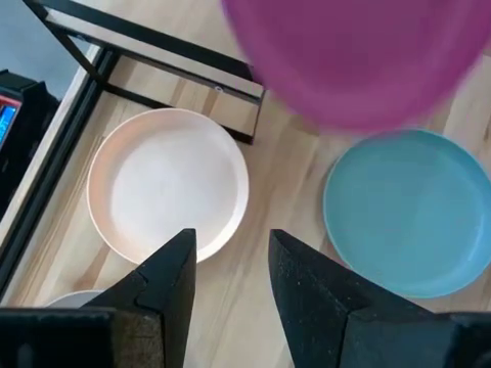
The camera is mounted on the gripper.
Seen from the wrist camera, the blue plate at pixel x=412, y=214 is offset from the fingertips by 8.8 in to the right.
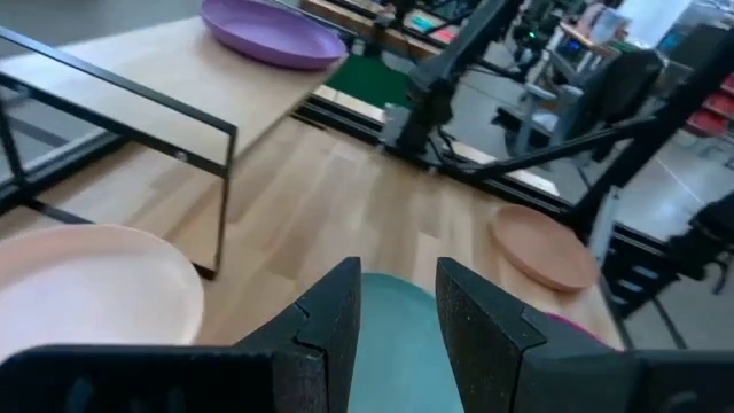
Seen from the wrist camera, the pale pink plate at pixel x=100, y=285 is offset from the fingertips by 9.9 in to the left.
